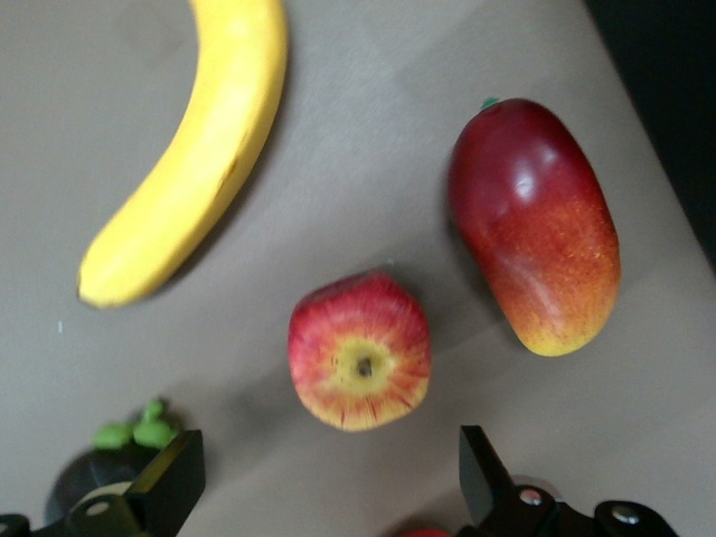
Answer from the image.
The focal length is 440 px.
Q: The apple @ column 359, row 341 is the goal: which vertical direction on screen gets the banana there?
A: down
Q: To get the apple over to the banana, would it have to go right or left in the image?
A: left
